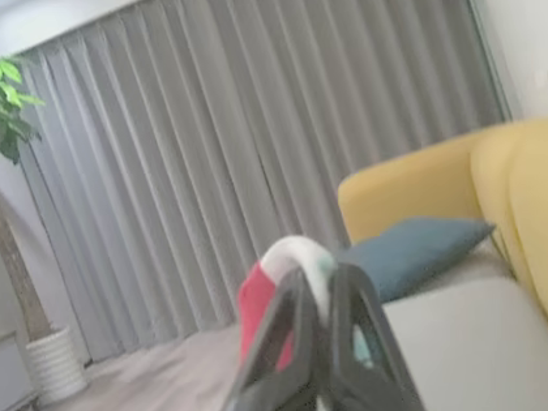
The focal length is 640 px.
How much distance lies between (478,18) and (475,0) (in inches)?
5.28

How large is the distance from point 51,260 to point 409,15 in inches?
107.12

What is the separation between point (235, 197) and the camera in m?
4.010

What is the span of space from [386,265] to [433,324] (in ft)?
1.472

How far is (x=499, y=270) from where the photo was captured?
1.750 meters

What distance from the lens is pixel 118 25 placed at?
13.440 feet

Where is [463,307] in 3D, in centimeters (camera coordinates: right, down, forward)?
(42.7, 22.9, 141.2)

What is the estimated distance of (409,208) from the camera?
2.891 m

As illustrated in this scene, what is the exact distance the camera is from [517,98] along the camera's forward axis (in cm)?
302.0

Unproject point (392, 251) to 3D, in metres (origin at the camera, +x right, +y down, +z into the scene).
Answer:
(0.345, 0.134, 1.855)

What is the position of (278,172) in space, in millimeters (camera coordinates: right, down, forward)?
(32, -196, 3939)

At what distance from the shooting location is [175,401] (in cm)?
278.0

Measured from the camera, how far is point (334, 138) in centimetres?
384.5

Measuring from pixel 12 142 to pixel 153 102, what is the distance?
908mm

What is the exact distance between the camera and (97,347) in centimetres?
432.6

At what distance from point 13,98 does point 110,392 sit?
5.479ft

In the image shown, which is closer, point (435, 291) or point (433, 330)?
point (433, 330)

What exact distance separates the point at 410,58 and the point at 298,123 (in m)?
0.754

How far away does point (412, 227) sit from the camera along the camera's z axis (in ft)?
6.482
